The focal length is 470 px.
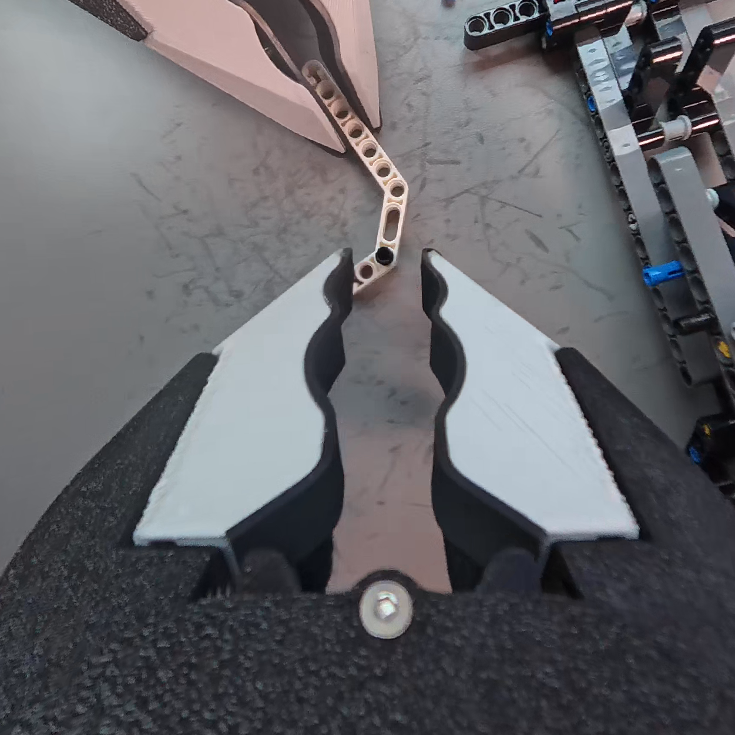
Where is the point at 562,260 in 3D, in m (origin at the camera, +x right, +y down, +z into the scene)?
(0.066, -0.037, 0.152)

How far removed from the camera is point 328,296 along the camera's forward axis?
0.370 ft

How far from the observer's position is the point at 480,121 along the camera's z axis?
148mm

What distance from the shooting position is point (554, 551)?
65mm

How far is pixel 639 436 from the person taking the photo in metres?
0.077

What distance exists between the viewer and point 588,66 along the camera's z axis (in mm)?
132

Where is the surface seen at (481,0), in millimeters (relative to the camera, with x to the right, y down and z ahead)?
(39, -124, 141)

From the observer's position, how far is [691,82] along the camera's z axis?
0.400 feet

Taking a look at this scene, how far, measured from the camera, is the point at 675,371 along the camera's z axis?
0.153m

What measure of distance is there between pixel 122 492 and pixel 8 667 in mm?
21

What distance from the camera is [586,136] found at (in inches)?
5.67

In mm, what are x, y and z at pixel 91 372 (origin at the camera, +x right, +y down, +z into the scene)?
(-101, -1, 182)

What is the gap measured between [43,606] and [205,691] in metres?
0.025

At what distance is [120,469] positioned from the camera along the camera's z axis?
0.076 metres
